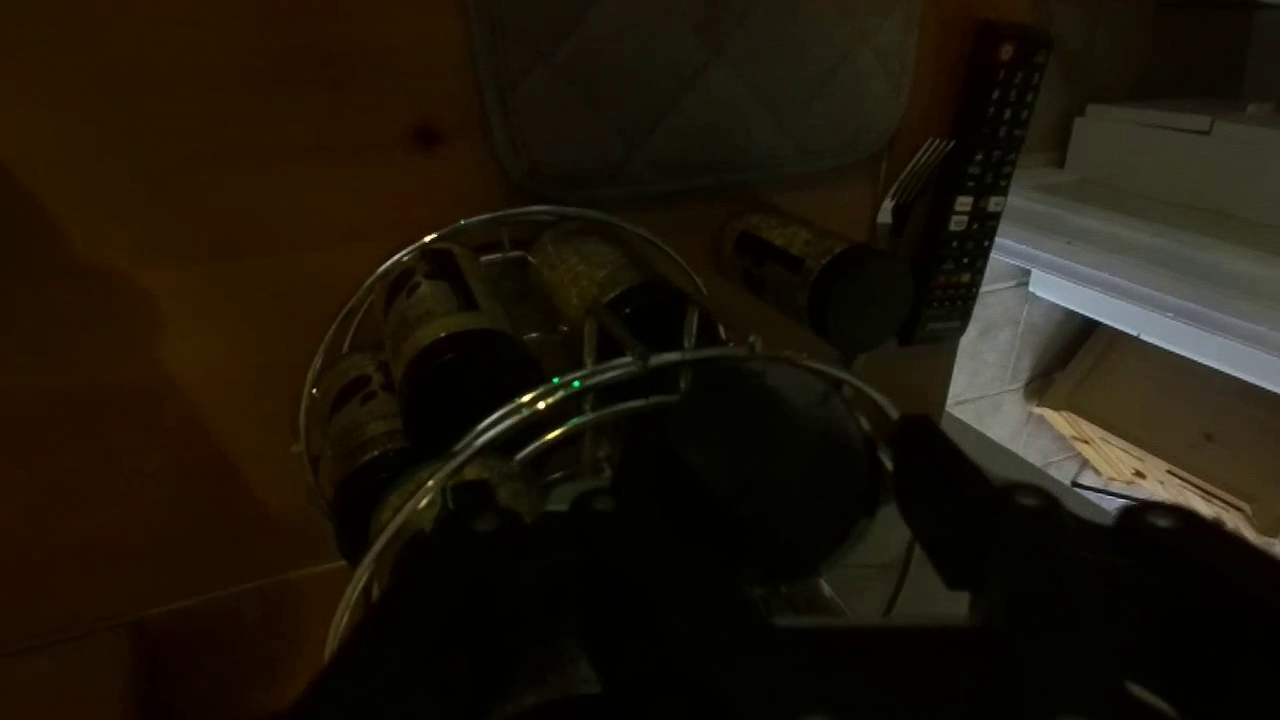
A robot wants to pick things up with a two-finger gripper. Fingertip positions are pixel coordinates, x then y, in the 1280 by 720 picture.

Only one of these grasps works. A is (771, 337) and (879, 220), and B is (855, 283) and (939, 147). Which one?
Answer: A

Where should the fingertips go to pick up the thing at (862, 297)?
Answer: [[786, 346], [867, 212]]

